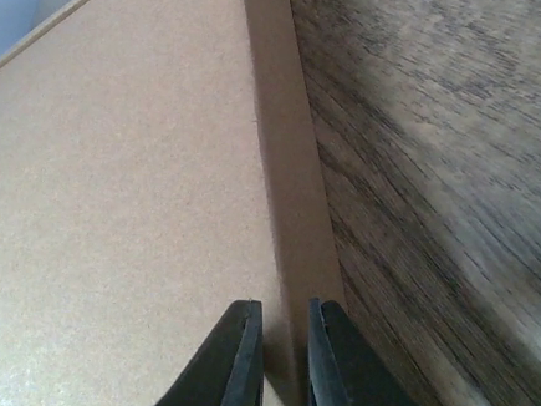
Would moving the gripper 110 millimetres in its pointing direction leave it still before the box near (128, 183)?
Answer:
no
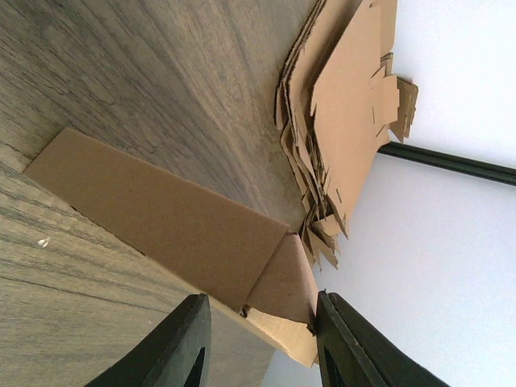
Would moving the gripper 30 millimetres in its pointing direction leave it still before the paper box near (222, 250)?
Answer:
no
